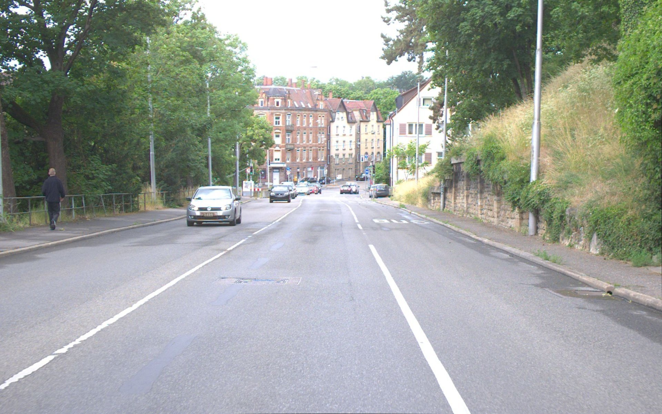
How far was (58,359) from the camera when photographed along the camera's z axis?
390 inches

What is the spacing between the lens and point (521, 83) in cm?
6151

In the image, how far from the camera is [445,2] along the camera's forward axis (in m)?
49.4

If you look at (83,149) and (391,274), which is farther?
(83,149)

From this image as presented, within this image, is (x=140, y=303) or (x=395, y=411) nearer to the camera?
(x=395, y=411)

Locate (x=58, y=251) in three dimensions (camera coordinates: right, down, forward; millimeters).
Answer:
(-6036, 1071, 26329)

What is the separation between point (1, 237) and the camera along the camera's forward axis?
29.4m

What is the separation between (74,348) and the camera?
35.0ft

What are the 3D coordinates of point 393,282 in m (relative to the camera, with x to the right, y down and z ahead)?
(0.98, 1.21, 18.03)

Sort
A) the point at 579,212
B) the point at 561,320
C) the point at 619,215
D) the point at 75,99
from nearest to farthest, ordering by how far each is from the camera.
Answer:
the point at 561,320
the point at 619,215
the point at 579,212
the point at 75,99

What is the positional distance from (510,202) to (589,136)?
15.4 feet

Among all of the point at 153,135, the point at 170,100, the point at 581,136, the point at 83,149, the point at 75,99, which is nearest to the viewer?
the point at 581,136

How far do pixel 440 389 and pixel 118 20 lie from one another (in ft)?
123

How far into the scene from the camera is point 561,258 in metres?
23.7

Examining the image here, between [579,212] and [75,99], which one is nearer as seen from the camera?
[579,212]

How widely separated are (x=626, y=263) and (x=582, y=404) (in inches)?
569

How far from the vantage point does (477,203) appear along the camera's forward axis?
5096 cm

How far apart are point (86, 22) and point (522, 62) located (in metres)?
19.7

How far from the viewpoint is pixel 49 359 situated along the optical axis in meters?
9.89

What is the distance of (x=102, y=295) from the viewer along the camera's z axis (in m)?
15.8

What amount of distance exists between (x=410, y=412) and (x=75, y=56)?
37474 millimetres

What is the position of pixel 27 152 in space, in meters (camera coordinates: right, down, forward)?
(-10.78, -1.78, 42.25)

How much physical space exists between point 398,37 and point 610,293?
62220mm
